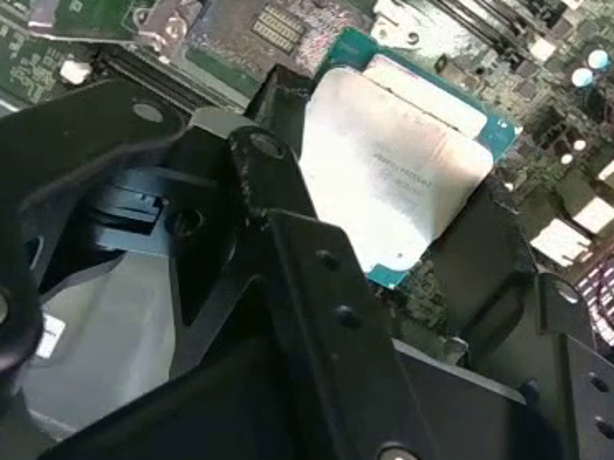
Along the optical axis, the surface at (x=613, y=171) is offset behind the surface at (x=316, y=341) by 20.0 centimetres.
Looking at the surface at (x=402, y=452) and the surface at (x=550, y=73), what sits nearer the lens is the surface at (x=402, y=452).
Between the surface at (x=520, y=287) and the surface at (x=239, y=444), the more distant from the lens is the surface at (x=520, y=287).
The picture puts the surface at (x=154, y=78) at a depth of 27.8 centimetres.
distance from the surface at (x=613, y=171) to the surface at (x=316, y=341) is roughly 24.2 centimetres
